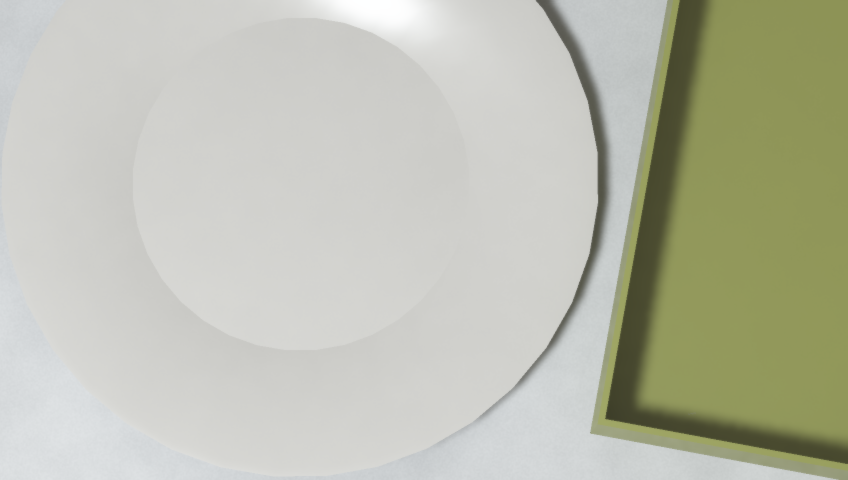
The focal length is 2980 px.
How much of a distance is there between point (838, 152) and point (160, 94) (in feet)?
0.758

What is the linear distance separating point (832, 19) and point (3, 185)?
0.287m

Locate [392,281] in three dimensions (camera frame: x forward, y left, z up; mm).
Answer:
(1005, 11, -14)

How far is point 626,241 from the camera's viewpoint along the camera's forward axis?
3.264 feet

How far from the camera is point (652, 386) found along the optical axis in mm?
1001

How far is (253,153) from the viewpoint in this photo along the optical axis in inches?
39.79

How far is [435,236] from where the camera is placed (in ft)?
3.304

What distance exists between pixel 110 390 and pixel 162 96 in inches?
4.04

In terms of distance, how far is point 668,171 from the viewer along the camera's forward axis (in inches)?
39.81

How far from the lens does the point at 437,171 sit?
3.314 feet

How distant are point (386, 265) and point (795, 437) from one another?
0.149 m

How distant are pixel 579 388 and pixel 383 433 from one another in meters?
0.069

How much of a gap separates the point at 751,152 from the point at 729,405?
0.086 metres

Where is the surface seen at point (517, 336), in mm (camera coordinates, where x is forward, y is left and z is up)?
(993, -31, -32)

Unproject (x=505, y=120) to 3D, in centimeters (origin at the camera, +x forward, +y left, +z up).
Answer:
(100.6, -2.8, 4.0)

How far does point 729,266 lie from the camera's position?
1.007 meters

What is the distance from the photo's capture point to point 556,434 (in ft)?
3.288

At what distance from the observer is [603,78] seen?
1.019 metres
